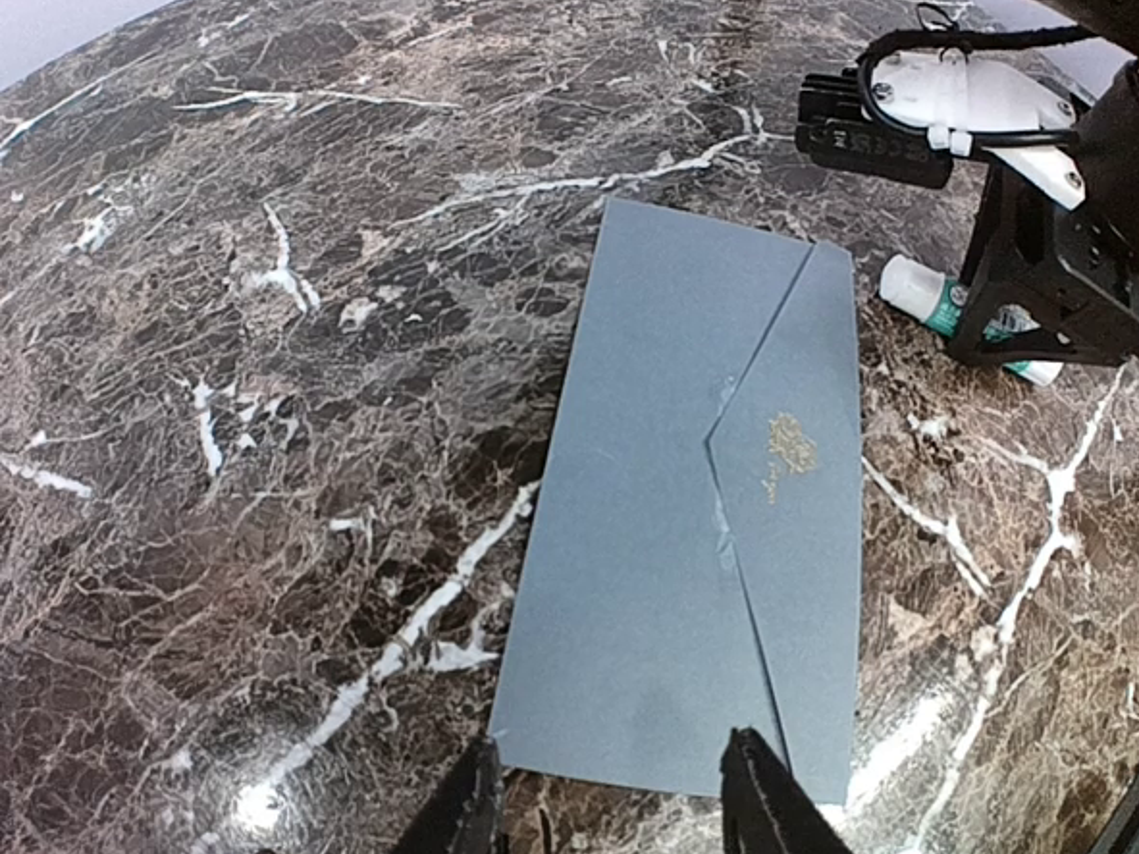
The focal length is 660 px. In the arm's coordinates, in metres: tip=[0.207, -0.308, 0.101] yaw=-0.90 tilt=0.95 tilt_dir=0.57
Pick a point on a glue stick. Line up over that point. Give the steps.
Glue stick: at (918, 292)
Where the gripper would land: (574, 761)
Gap right in the picture ≈ 0.138 m
Gap up in the picture ≈ 0.166 m
Picture right, in the arm's axes = (cos(yaw), sin(yaw)) = (cos(-0.90), sin(-0.90)) = (0.622, -0.783)
Picture up, in the arm's axes = (-sin(yaw), cos(yaw)) = (0.783, 0.622)
Move = gap right × picture right + gap up × picture up = 0.138 × (0.622, -0.783) + 0.166 × (0.783, 0.622) = (0.216, -0.005) m
Target = tip + move = (0.207, -0.308) + (0.216, -0.005) = (0.423, -0.313) m
Length of the move = √(0.216² + (-0.005)²) = 0.216 m
Lined up before moving (within 0.02 m)? 0.216 ≥ 0.02, so no
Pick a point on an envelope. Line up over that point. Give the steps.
Envelope: at (687, 606)
Where the gripper would land: (574, 761)
Gap right in the picture ≈ 0.034 m
Gap up in the picture ≈ 0.046 m
Picture right, in the arm's axes = (cos(yaw), sin(yaw)) = (cos(-0.90), sin(-0.90)) = (0.622, -0.783)
Picture up, in the arm's axes = (-sin(yaw), cos(yaw)) = (0.783, 0.622)
Move = gap right × picture right + gap up × picture up = 0.034 × (0.622, -0.783) + 0.046 × (0.783, 0.622) = (0.057, 0.002) m
Target = tip + move = (0.207, -0.308) + (0.057, 0.002) = (0.264, -0.306) m
Length of the move = √(0.057² + 0.002²) = 0.057 m
Lined up before moving (within 0.02 m)? 0.057 ≥ 0.02, so no
